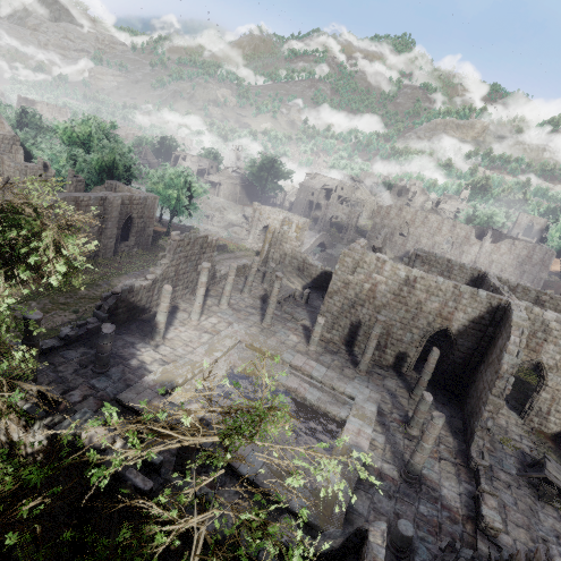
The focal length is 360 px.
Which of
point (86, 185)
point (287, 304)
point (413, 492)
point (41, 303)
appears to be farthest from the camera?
point (86, 185)

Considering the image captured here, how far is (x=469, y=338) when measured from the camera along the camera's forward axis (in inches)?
898

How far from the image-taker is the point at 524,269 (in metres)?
61.4

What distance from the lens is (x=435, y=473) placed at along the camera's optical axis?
1662cm

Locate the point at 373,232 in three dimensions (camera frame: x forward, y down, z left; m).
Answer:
(72.47, -9.66, -18.74)

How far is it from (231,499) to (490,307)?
18119 mm

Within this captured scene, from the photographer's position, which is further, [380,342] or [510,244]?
[510,244]

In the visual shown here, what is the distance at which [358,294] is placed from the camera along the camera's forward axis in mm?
24985

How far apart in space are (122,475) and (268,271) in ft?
82.8

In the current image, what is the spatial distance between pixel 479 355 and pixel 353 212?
54205 mm

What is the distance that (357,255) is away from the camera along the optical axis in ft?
78.9

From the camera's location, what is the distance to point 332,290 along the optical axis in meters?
25.3

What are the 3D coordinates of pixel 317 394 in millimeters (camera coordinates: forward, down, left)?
(20140, 6227, -2053)

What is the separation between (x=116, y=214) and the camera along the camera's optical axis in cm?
3269

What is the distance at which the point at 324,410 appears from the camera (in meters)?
19.0

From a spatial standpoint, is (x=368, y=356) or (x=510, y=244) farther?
(x=510, y=244)

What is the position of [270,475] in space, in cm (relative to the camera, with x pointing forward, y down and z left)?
(1364, 711, 37)

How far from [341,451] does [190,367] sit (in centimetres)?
808

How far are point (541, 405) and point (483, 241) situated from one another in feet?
158

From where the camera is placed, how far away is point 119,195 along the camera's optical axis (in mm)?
32356

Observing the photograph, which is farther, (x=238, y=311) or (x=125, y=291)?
(x=238, y=311)

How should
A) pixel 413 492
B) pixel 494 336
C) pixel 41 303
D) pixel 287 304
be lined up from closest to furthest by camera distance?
pixel 413 492 → pixel 494 336 → pixel 41 303 → pixel 287 304

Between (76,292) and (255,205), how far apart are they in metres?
26.7
